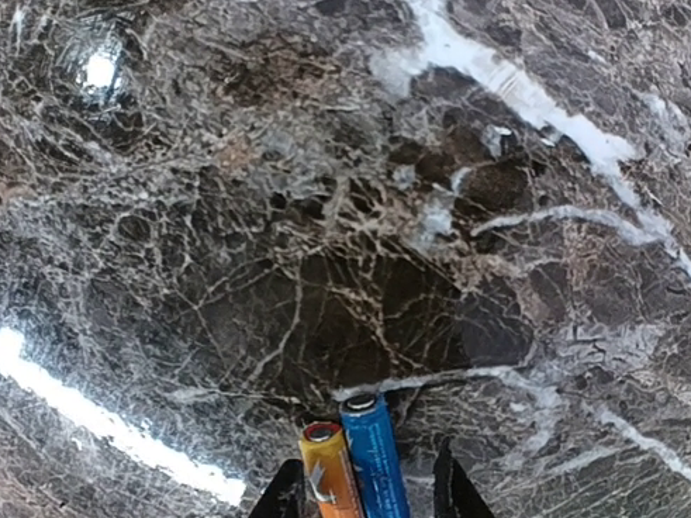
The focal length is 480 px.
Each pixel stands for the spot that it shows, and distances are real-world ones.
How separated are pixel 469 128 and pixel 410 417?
66mm

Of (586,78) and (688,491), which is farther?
(688,491)

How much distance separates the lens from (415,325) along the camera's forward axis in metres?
0.10

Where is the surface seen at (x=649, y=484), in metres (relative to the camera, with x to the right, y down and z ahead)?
(0.090, 0.069, 0.114)

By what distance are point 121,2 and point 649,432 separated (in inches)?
6.84

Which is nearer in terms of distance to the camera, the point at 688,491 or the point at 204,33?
the point at 204,33

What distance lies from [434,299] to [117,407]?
8.1cm

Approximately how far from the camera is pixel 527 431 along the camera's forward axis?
0.357 ft

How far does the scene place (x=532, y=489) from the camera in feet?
0.37

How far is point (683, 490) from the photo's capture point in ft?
0.38

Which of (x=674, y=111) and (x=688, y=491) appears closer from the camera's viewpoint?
(x=674, y=111)

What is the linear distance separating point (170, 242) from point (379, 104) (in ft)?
0.17

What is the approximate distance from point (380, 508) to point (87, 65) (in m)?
0.12

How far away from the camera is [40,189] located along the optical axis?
0.10 metres

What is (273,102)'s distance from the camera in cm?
9.5

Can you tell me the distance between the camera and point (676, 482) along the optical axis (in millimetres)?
114

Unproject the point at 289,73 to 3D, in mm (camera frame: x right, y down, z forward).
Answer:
(-12, -38, 94)

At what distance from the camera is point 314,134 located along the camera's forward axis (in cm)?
9.6

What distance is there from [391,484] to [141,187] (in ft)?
0.28

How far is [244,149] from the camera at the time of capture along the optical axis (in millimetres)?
97

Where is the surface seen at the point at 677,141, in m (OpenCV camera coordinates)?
(0.081, -0.028, 0.096)
